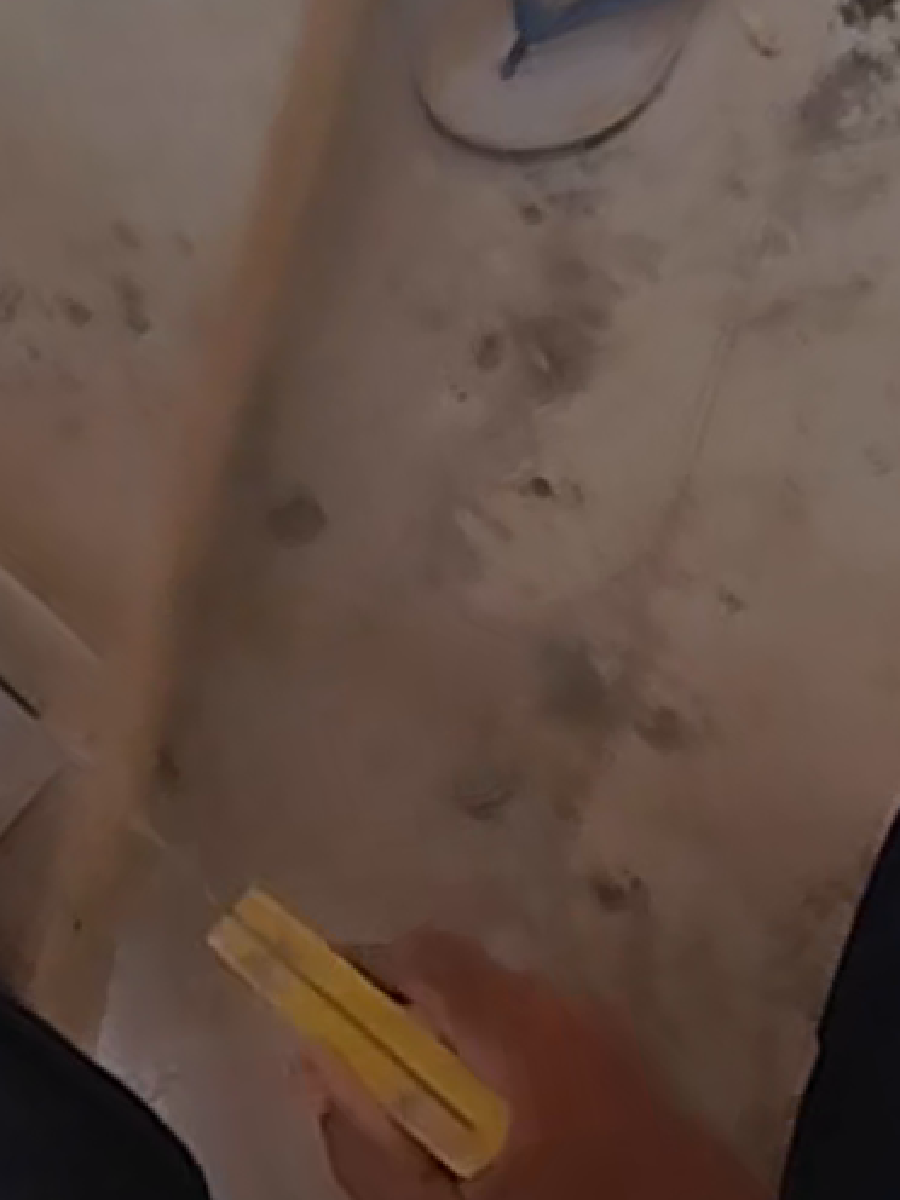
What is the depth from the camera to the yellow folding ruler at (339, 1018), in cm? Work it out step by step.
Edge pixels: (227, 909), (498, 1155)
Physical size across the view ≈ 9.6 cm
Size in pixels = √((498 − 227)² + (1155 − 909)²) = 366 px
Focal length ≈ 1640 px
Depth = focal length × physical size ÷ size in pixels = 1640 × 9.6 ÷ 366 = 43.0 cm
